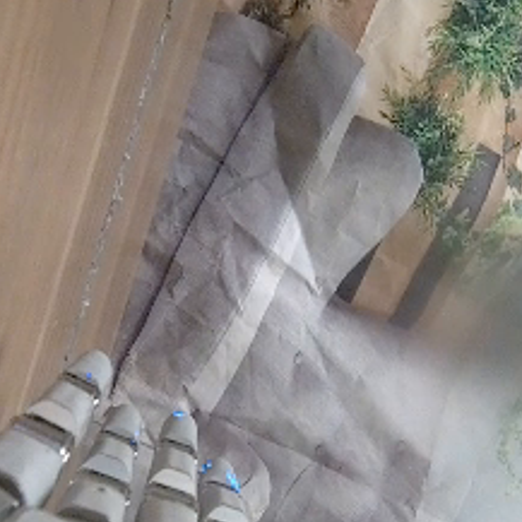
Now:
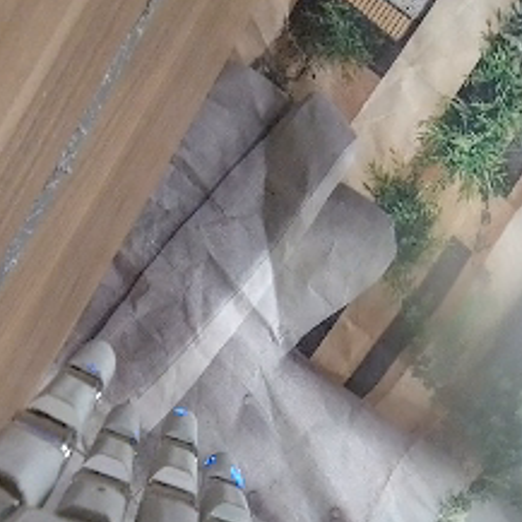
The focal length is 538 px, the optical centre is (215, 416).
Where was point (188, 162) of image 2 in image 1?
[195, 132]
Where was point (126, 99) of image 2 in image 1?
[153, 106]
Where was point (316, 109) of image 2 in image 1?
[317, 43]
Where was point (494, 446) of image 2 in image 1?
out of view
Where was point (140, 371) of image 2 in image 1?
[191, 355]
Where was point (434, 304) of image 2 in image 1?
[469, 219]
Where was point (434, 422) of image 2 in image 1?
[484, 337]
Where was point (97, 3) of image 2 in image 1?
[138, 35]
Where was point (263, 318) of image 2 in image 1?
[299, 274]
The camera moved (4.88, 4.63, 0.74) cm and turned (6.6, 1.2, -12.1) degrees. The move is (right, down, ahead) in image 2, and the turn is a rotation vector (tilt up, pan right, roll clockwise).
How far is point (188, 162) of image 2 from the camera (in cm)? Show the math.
In image 1: (195, 132)
Lens distortion: small, but non-square pixels can throw off triangulation
Depth ≈ 59.0 cm
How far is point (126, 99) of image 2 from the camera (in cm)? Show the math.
In image 1: (153, 106)
Lens distortion: small, but non-square pixels can throw off triangulation
Depth ≈ 36.6 cm
